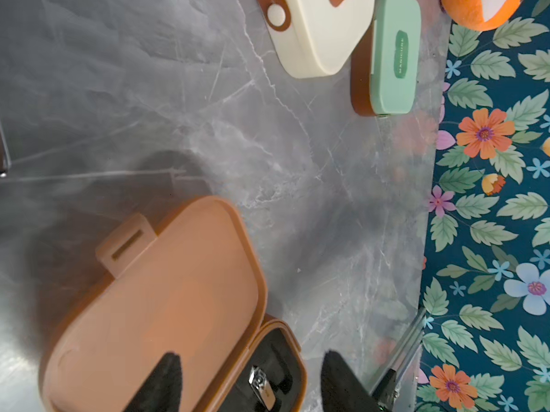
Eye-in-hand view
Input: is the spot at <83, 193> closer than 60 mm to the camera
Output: No.
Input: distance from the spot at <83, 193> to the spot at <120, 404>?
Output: Roughly 90 mm.
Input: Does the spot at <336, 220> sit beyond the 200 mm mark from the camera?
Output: Yes.
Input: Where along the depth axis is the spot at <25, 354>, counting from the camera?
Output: Roughly 114 mm.
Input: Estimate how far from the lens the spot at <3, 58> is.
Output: Roughly 96 mm.
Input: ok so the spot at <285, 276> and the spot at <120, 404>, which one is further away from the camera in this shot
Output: The spot at <285, 276>.
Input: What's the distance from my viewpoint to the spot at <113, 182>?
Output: Roughly 130 mm.
